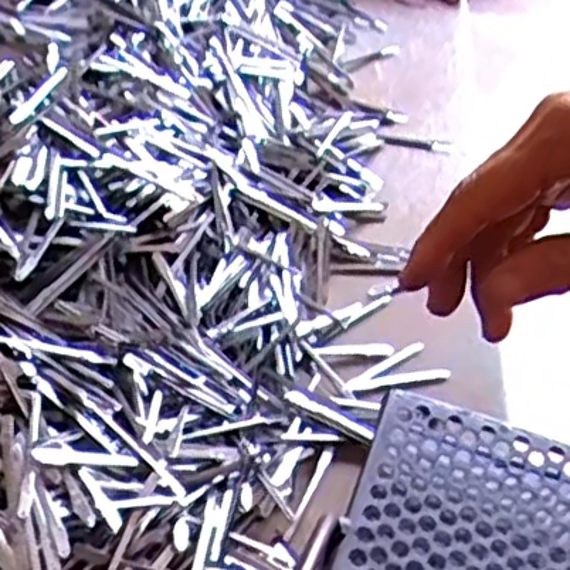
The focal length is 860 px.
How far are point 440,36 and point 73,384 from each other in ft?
1.556

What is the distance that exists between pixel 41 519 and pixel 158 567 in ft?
0.216

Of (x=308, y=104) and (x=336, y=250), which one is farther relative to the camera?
(x=308, y=104)

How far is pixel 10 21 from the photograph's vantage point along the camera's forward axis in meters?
0.590

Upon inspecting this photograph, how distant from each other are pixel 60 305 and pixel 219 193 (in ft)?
0.474

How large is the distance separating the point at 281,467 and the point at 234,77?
31.4 centimetres

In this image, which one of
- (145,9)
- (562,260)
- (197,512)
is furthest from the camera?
(145,9)

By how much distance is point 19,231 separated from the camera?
485 mm

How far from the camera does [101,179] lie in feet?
1.725

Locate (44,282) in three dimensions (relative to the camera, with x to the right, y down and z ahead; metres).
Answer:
(-0.137, -0.001, 0.490)

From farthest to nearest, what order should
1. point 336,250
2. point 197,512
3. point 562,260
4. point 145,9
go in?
point 145,9 > point 336,250 > point 197,512 > point 562,260

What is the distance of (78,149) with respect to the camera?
0.519 m

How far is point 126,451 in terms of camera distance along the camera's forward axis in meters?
0.445

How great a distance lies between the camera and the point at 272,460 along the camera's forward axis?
491 millimetres

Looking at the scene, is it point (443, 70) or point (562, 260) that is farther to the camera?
point (443, 70)

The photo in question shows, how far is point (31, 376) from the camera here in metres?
0.445

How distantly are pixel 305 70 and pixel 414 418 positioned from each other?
36.2cm

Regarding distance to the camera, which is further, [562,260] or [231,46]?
[231,46]

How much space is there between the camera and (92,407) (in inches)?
17.64

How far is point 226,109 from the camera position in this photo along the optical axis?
630 millimetres

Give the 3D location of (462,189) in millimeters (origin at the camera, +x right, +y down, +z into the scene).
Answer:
(60, -32, 289)

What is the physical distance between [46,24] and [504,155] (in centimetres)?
42.8

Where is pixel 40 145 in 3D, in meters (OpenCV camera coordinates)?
(-0.148, -0.085, 0.517)
